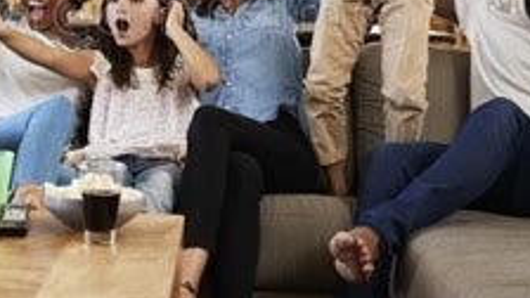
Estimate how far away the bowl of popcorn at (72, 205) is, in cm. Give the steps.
Edge pixels: (43, 206), (145, 209)
Actual size ≈ 16.0 cm
Size in the image = √((145 - 43)² + (209 - 206)²) = 102 px
Focal length ≈ 1310 px
Depth = focal length · actual size / size in the image = 1310 · 16.0 / 102 = 205.5 cm
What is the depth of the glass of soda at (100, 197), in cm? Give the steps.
Edge pixels: (105, 159), (95, 243)
Actual size ≈ 13.0 cm
Size in the image = √((105 - 95)² + (243 - 159)²) = 85 px
Depth = focal length · actual size / size in the image = 1310 · 13.0 / 85 = 200.4 cm
